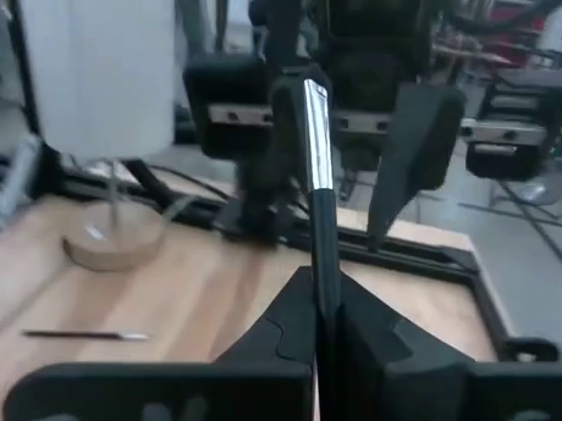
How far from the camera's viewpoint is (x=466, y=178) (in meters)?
3.474

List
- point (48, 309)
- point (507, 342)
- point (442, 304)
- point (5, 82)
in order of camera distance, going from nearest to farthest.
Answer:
point (48, 309), point (507, 342), point (442, 304), point (5, 82)

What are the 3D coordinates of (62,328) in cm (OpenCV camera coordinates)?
(-24.9, 13.5, 44.9)

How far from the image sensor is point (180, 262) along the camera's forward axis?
0.582 meters

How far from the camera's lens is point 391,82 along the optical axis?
190 mm

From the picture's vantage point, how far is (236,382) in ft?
0.117

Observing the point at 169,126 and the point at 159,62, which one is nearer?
the point at 159,62

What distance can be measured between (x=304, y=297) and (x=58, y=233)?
617 mm

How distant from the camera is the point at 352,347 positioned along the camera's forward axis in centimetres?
7.4

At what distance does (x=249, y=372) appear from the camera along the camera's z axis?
0.035m

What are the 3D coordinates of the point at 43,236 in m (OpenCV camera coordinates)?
(-0.354, 0.038, 0.587)

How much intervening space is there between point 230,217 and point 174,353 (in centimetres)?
26.4

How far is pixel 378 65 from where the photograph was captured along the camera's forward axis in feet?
0.627

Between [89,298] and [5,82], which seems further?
[5,82]

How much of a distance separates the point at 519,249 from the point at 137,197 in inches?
101.23

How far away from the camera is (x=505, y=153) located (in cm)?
18.9

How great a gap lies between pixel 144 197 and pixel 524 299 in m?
2.118

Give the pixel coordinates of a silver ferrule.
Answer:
[312,112]
